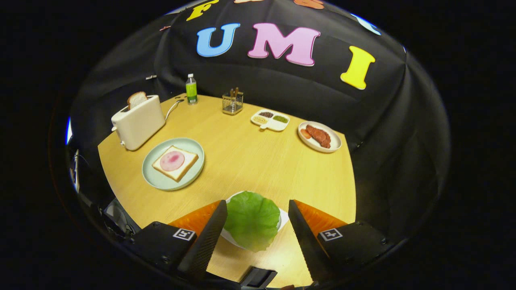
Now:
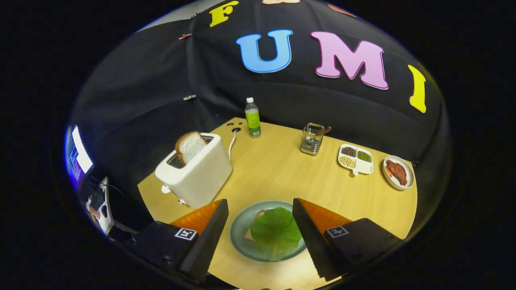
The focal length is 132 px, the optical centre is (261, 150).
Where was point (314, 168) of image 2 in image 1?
[228, 123]
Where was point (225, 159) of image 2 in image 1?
[160, 113]
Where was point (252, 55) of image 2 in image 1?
[205, 43]
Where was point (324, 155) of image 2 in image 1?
[241, 115]
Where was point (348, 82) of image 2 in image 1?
[275, 61]
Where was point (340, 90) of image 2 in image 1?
[267, 67]
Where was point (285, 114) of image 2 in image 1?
[221, 88]
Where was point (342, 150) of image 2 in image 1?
[259, 113]
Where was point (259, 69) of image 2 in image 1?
[206, 54]
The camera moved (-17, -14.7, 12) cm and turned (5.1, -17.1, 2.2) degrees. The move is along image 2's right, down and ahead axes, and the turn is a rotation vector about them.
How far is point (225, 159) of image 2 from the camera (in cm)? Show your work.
Same point in image 1: (160, 113)
Lens distortion: too large to triangulate
Depth ≈ 39.4 cm
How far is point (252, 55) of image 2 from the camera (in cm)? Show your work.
Same point in image 1: (205, 43)
Lens distortion: too large to triangulate
Depth ≈ 53.1 cm
